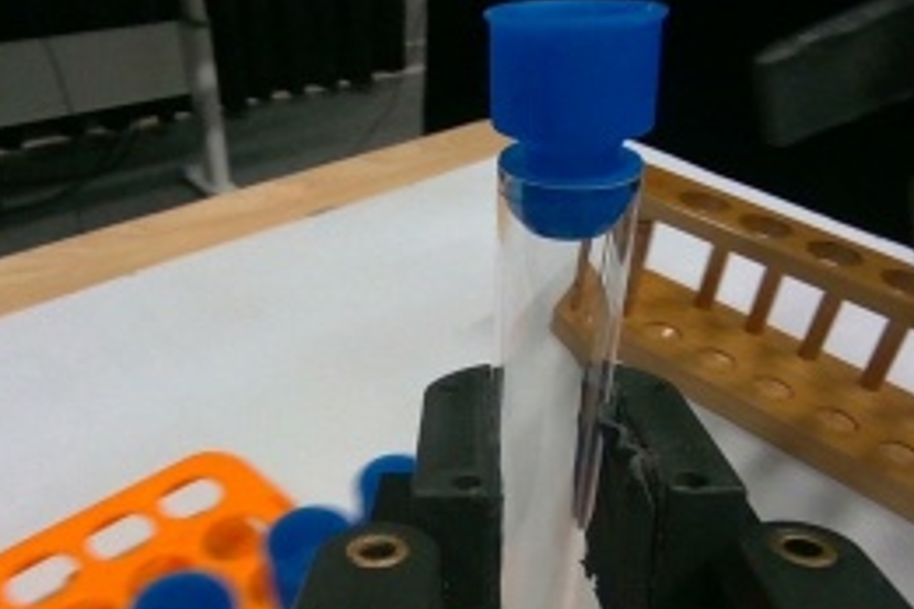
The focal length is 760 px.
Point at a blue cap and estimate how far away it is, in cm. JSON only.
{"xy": [572, 47], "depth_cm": 5.8}
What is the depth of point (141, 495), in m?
0.226
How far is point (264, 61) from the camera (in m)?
2.241
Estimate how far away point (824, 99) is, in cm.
20.3
